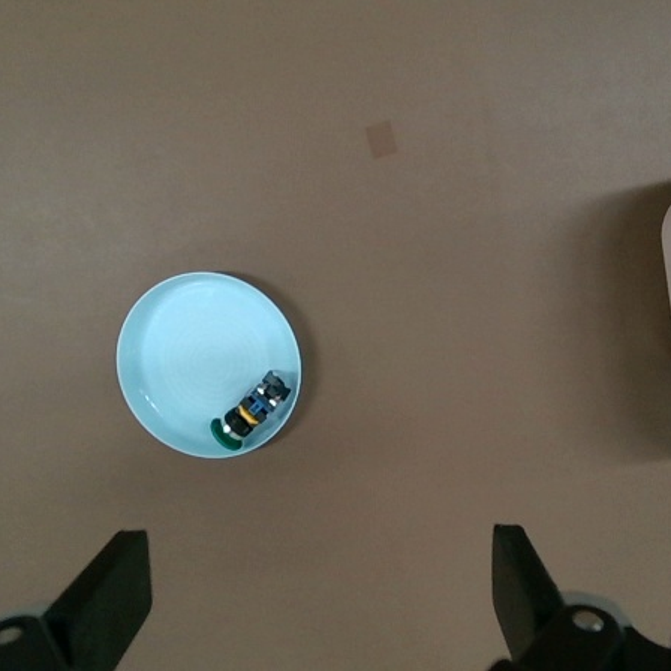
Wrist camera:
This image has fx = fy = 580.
Query: Planning a pinch grasp on the light blue plate @ (201, 337): how wide is it? Answer in a sentence.
Result: That'd be about 185 mm.
